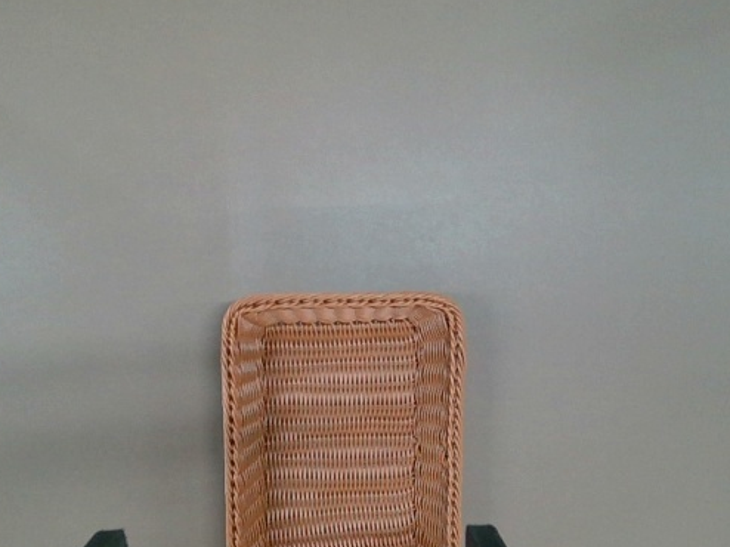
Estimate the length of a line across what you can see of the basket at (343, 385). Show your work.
Real size ≈ 24.0 cm
Opposite edges: (226, 456), (459, 453)
Apparent size = √((459 - 226)² + (456 - 453)²) = 233 px
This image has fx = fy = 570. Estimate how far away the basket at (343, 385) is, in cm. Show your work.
Distance = focal length × real size / apparent size = 570 × 24.0 / 233 = 58.7 cm
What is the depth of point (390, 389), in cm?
63.5
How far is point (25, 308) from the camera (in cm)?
61.2
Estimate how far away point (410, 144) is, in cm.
61.0
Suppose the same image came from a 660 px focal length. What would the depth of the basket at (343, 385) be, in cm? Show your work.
Distance = focal length × real size / apparent size = 660 × 24.0 / 233 = 68.0 cm
